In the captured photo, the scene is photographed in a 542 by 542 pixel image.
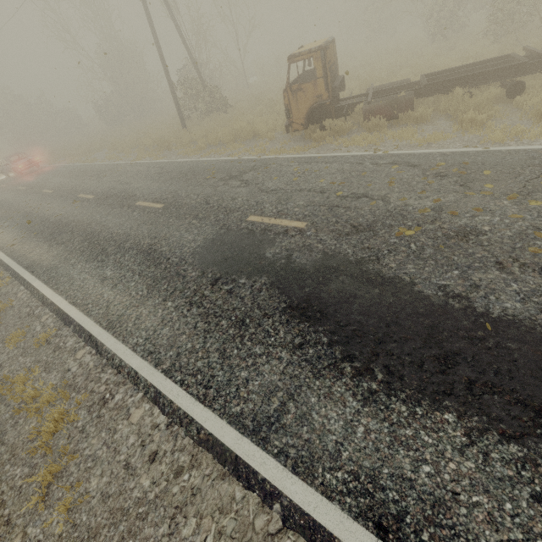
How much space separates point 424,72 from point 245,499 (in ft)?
52.7

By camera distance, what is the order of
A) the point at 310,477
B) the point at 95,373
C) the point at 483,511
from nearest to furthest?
the point at 483,511 < the point at 310,477 < the point at 95,373

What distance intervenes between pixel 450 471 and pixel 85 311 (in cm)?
616

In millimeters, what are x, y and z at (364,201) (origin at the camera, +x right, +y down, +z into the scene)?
(1876, -1401, 5434)

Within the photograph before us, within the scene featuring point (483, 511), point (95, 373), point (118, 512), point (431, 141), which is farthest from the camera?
point (431, 141)

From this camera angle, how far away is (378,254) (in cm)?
420

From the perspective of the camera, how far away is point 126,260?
637 centimetres

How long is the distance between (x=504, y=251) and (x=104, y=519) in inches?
223

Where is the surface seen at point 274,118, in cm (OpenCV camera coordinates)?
(19, -742, 1316)

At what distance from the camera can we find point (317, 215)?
5492mm

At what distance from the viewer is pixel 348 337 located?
131 inches

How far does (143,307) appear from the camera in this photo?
4926 millimetres

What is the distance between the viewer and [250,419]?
2998 mm

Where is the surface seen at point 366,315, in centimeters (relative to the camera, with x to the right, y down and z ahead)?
(122, 57, 348)

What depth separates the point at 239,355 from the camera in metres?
3.62

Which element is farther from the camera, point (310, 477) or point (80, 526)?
point (80, 526)

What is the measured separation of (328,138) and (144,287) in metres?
7.57

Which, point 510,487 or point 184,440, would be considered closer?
point 510,487

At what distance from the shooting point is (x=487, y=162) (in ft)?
17.7

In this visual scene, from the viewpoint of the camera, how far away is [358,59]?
62.5 ft

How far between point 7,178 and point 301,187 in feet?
92.7

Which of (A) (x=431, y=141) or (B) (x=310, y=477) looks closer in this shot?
(B) (x=310, y=477)
